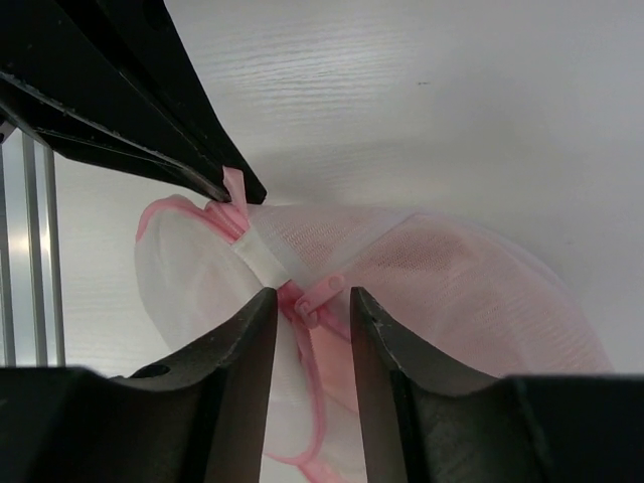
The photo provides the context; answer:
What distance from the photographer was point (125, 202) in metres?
0.285

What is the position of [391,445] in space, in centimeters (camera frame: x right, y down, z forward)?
(1.1, 3.2, 6.3)

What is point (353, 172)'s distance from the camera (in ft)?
0.813

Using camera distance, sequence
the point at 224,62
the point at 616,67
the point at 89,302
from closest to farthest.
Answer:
the point at 616,67 → the point at 224,62 → the point at 89,302

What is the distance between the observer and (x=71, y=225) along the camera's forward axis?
296mm

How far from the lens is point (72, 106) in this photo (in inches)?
3.77

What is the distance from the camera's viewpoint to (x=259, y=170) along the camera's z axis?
26.1cm

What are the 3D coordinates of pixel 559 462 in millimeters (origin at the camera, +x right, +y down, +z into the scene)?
(18, 17, 30)

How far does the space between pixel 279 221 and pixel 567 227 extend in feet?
0.563

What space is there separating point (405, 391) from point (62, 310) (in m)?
0.320

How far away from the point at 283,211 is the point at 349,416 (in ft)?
0.272

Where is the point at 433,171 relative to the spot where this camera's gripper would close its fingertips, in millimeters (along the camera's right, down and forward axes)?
(71, -64, 88)

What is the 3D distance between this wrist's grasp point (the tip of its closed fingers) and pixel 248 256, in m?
0.029

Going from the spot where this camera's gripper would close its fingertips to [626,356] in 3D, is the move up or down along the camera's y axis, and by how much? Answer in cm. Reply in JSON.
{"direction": "down", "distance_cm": 4.2}

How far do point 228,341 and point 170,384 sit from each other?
0.029 m

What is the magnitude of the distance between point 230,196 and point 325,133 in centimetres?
12.2

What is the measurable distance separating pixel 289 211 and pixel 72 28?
3.45 inches

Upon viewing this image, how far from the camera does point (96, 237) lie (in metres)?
0.291

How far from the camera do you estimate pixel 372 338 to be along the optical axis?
3.93 inches

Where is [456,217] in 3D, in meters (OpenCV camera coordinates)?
(0.080, -0.016, 0.235)

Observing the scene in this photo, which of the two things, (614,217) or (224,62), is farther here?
(224,62)

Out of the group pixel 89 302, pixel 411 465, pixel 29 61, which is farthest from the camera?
pixel 89 302

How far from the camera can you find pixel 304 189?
255 mm

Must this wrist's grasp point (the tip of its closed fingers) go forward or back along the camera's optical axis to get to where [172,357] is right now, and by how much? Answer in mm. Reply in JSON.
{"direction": "back", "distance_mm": 64}

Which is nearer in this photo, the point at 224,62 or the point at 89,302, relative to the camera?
the point at 224,62

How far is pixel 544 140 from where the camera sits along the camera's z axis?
0.224m
